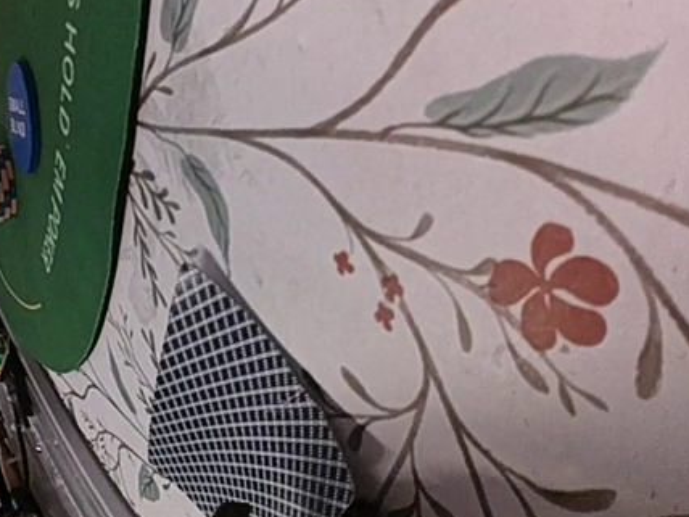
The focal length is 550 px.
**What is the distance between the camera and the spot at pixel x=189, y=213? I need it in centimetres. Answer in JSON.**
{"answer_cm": 11.5}

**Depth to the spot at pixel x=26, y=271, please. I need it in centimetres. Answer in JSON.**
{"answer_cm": 25.1}

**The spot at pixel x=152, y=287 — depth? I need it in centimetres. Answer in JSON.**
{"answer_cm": 13.9}

